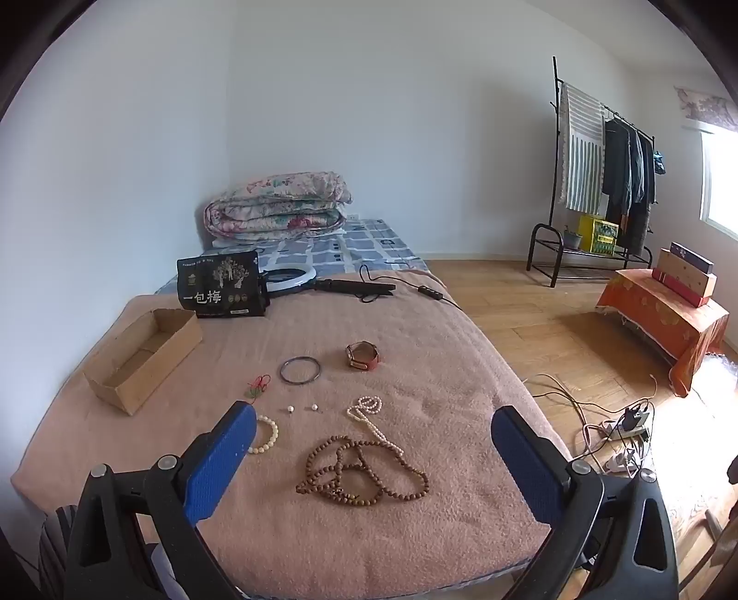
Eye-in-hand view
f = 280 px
How far off is the spot at pixel column 346, row 486 from the spot at pixel column 212, row 257 in cm? Roughly is fine.

57 centimeters

Tell me by how much the spot at pixel column 212, row 257 is farther from the camera than the spot at pixel column 308, row 372. Give it in cm. Roughly is fine.

13 centimeters

What is the Euclidean distance between the spot at pixel column 308, row 372 and the spot at pixel column 548, row 158 in cm? Roughly is fine.

235 centimeters

Find the depth of the spot at pixel column 532, row 264. Give it in cm. Roughly is fine.

195 centimeters

Depth of the spot at pixel column 153, row 369 from the viewer in cm? Roughly is fine.

39 centimeters

Could you work out the distance between the spot at pixel column 309, row 427 and the spot at pixel column 153, row 369 in cm? Roughly is fine.

30 centimeters

Please tell me the depth of the spot at pixel column 309, row 427 as seen from the camera. Give it in cm. Roughly is fine.

36 centimeters

